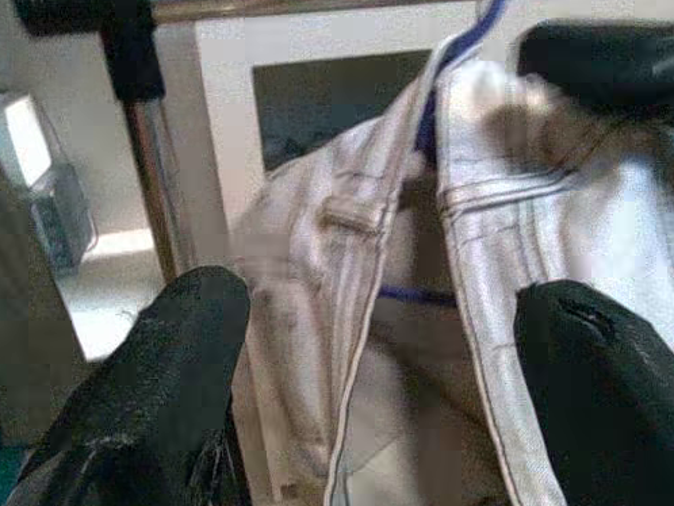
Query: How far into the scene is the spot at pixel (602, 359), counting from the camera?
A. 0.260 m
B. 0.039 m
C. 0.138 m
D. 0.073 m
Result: D
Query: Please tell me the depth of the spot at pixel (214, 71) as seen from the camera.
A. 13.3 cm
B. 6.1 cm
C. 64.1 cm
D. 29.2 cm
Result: C
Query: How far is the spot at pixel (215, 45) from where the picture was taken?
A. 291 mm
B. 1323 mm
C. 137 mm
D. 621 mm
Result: D
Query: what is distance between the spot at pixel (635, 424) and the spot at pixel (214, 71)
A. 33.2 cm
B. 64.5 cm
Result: B
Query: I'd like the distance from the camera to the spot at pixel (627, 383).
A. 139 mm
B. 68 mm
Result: B
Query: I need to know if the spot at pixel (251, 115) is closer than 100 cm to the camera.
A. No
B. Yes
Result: B
